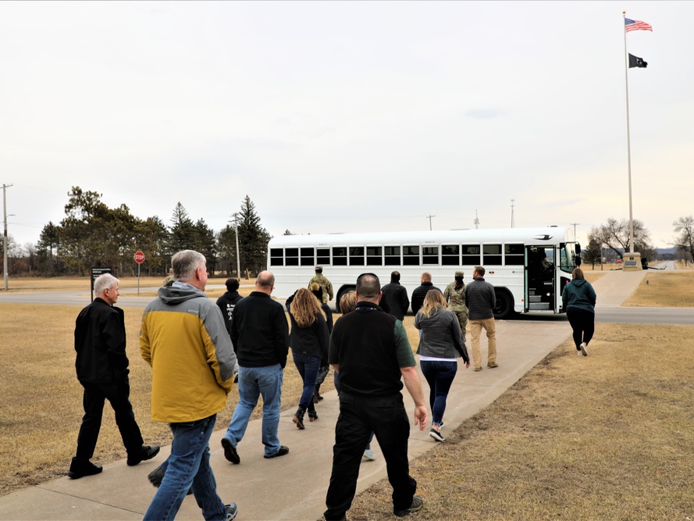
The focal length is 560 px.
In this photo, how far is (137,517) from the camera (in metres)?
4.13

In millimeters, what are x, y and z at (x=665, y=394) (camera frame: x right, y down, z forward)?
(4538, 1904, 8000)

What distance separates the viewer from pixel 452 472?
5.07 metres

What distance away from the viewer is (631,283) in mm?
37124

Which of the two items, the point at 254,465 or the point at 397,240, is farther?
the point at 397,240

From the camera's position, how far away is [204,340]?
3.60 m

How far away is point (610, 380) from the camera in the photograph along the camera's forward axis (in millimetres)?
9039

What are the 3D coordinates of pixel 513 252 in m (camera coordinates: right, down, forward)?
(5.51, -0.26, 18.55)

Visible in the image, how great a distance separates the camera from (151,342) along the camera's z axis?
12.2 feet

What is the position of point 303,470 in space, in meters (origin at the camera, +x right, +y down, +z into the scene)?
(-0.41, 1.95, 5.17)

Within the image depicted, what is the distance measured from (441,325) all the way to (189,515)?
3287 millimetres

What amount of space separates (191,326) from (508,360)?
8.83m

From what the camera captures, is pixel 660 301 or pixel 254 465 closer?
pixel 254 465

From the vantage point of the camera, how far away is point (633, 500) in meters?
4.37

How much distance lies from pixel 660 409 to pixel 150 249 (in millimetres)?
66012

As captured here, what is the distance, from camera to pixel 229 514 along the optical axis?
403cm

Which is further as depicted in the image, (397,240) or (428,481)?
(397,240)

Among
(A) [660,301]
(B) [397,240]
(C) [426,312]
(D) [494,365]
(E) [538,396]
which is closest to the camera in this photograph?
(C) [426,312]

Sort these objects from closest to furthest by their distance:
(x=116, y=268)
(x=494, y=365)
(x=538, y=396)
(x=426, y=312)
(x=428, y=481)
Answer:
1. (x=428, y=481)
2. (x=426, y=312)
3. (x=538, y=396)
4. (x=494, y=365)
5. (x=116, y=268)

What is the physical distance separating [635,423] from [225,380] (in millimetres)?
5189

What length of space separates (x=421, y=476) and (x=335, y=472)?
1354mm

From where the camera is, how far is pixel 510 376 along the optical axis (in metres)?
9.55

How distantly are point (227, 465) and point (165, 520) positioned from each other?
1827 mm
